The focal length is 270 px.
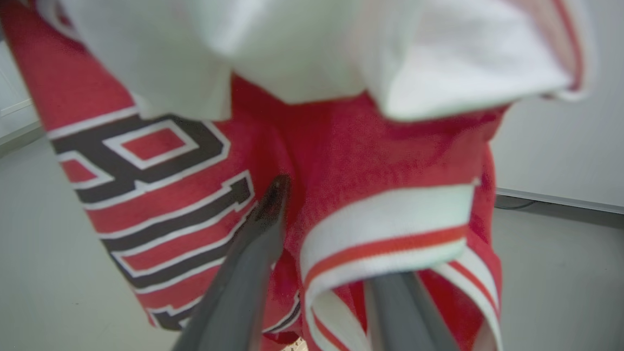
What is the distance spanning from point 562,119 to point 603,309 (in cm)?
35.5

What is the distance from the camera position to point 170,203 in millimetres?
77

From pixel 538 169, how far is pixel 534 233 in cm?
15.9

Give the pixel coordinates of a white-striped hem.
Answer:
(386, 220)

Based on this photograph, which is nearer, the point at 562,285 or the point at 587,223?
the point at 562,285

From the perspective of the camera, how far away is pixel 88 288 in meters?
0.566

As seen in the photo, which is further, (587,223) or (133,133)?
(587,223)

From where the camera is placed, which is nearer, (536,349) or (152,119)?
(152,119)

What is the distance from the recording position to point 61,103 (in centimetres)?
6.2

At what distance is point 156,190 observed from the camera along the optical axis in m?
0.075

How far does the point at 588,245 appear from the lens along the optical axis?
1.749 feet

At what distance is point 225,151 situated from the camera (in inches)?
3.29

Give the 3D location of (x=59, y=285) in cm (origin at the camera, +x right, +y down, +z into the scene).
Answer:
(-55.2, 24.1, 56.6)

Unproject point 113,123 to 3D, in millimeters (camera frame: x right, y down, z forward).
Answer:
(-50, -13, 66)

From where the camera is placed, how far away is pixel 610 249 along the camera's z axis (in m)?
0.515

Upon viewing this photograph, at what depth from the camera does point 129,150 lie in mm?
69

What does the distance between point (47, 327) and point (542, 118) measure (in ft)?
3.570
